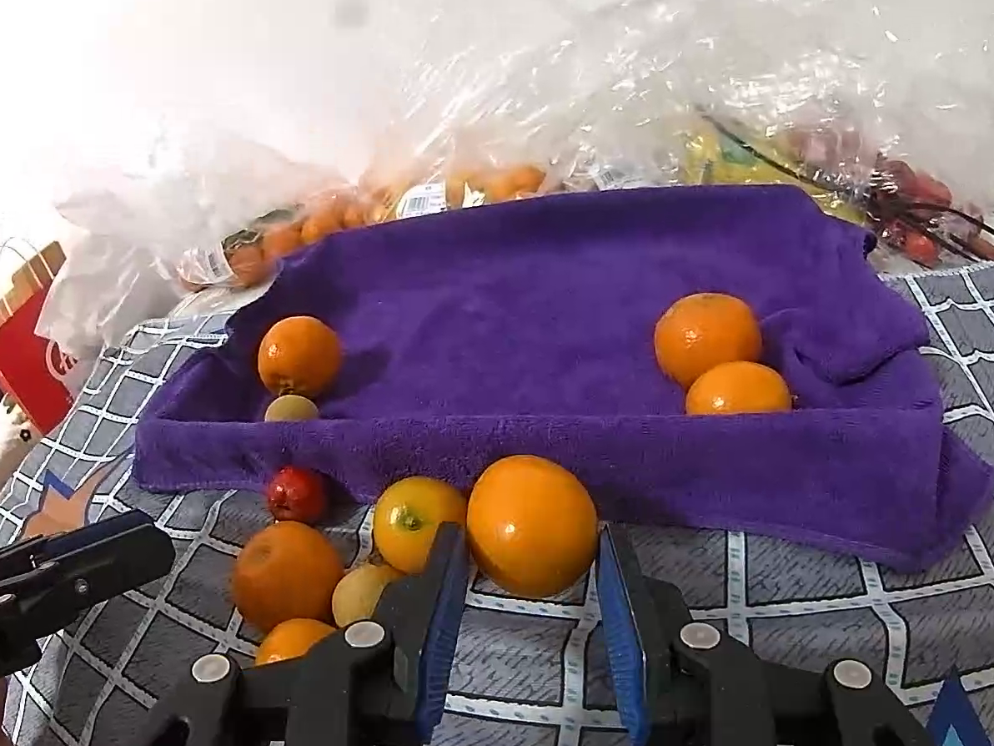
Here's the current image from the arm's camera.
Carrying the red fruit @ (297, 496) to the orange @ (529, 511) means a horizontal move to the right in the frame.
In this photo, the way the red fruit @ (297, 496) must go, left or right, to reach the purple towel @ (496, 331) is right.
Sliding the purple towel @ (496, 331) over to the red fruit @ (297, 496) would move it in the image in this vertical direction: down.
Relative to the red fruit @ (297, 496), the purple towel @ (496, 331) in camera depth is farther.
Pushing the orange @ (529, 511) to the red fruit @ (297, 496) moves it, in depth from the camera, farther
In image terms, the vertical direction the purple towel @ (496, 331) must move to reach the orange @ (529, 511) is down.
